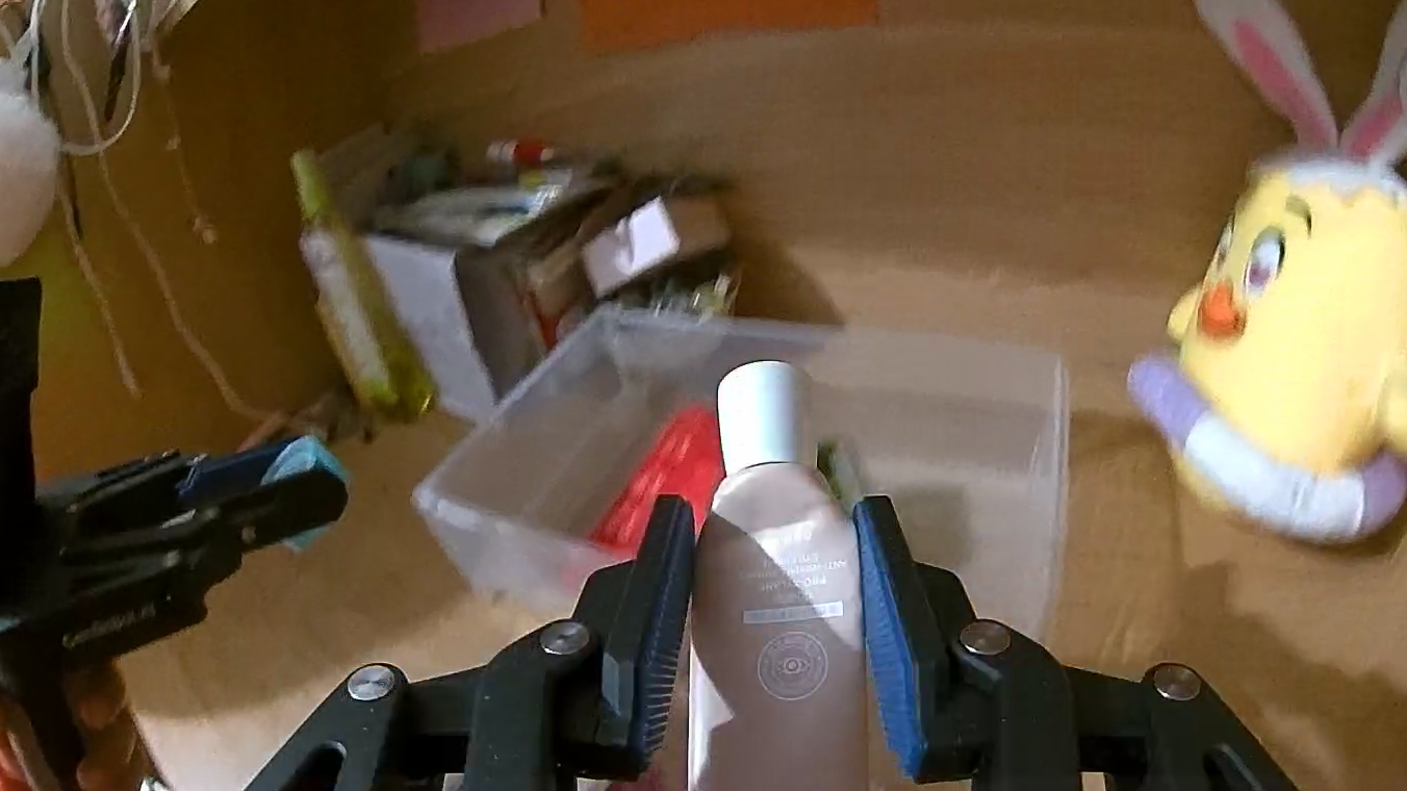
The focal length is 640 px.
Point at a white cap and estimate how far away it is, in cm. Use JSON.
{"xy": [764, 398], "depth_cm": 13.4}
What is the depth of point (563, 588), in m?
0.252
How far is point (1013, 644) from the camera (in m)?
0.075
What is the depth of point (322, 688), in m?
0.245
